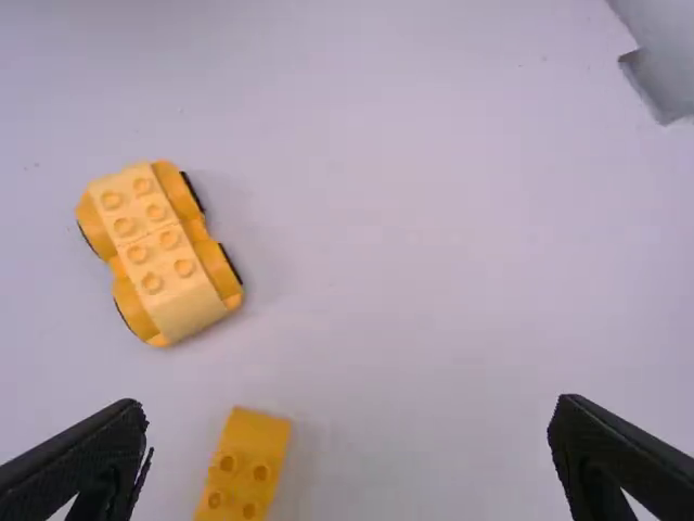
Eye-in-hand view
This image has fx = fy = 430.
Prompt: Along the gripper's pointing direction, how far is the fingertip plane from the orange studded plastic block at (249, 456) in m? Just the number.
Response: 0.073

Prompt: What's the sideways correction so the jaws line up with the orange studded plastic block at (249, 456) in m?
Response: 0.049 to the left

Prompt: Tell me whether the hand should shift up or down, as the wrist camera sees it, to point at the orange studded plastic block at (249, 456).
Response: down

